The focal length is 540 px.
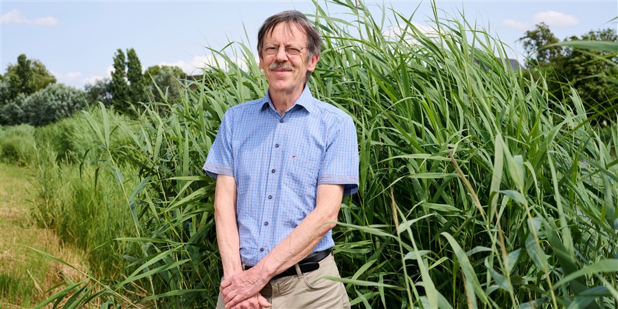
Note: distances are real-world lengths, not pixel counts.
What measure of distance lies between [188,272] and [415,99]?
1411 mm

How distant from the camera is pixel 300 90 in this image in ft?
7.04

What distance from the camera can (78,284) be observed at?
259 centimetres

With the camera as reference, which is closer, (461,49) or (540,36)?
(461,49)

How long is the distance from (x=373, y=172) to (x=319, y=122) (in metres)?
0.46

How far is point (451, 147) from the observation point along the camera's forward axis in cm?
228

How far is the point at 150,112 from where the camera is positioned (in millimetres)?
3199

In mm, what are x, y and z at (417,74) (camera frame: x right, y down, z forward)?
(550, -407, 2766)

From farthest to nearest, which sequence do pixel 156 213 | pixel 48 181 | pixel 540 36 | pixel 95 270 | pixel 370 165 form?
pixel 540 36 → pixel 48 181 → pixel 95 270 → pixel 156 213 → pixel 370 165

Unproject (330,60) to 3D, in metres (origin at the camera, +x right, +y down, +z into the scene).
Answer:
(0.12, -0.51, 2.96)

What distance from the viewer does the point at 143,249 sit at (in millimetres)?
2867

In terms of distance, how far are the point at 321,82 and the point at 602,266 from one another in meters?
1.78

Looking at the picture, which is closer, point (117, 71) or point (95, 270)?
point (95, 270)

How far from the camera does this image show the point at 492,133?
2.36m

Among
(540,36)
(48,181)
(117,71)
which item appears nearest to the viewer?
(48,181)

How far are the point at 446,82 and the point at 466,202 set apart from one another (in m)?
0.81

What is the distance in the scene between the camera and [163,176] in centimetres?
291

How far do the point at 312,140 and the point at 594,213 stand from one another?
119cm

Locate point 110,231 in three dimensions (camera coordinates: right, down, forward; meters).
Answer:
(-1.69, 0.65, 4.61)

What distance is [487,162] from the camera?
226 centimetres

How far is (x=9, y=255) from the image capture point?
185 inches

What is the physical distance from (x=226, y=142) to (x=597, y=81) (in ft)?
75.0

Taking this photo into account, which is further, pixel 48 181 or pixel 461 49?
pixel 48 181
